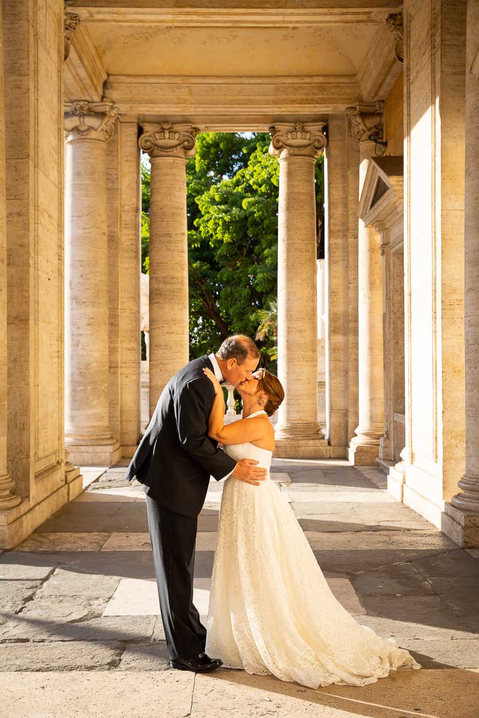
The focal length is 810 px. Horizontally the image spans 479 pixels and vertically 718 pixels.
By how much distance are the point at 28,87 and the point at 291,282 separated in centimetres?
1221

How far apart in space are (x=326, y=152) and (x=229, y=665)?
20184 millimetres

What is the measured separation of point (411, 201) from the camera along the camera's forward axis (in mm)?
15586

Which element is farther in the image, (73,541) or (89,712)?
(73,541)

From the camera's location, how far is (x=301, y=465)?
72.4ft

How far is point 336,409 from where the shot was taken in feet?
79.2

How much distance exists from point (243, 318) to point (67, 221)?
84.1 ft

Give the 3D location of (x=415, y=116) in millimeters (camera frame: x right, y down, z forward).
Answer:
(3346, -4607, 15367)

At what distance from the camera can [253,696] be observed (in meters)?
6.38

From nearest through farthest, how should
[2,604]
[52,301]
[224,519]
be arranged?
[224,519]
[2,604]
[52,301]

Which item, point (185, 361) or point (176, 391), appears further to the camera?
point (185, 361)

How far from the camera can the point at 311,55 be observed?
2267cm

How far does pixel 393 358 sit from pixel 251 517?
44.9 feet

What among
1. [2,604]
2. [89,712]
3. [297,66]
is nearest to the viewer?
[89,712]

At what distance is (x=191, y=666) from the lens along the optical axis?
689cm

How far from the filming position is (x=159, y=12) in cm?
1845

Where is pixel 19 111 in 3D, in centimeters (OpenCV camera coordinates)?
(-367, -413, 1351)

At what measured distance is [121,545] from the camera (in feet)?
39.7

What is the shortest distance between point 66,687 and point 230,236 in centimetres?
4193

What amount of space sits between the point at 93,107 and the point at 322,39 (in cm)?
663

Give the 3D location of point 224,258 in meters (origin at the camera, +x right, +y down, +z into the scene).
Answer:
(-0.88, -6.02, 48.59)

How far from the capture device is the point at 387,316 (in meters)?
20.6
